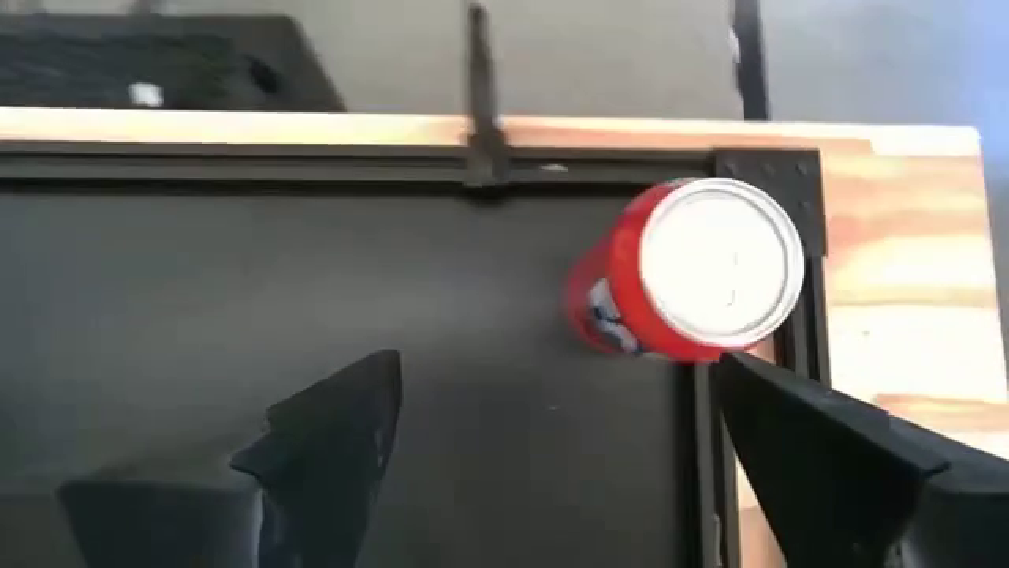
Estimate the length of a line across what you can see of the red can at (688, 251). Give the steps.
Actual size ≈ 5.9 cm
Edges: (676, 361), (697, 179)
Size in the image = √((697 − 676)² + (361 − 179)²) = 183 px
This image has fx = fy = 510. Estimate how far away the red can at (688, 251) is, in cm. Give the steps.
Depth = focal length × actual size ÷ size in the image = 510 × 5.9 ÷ 183 = 16.4 cm
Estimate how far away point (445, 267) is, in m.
0.278
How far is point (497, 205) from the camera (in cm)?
28.3
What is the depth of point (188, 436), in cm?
26.0
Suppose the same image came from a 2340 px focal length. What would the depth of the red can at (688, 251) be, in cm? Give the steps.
Depth = focal length × actual size ÷ size in the image = 2340 × 5.9 ÷ 183 = 75.4 cm
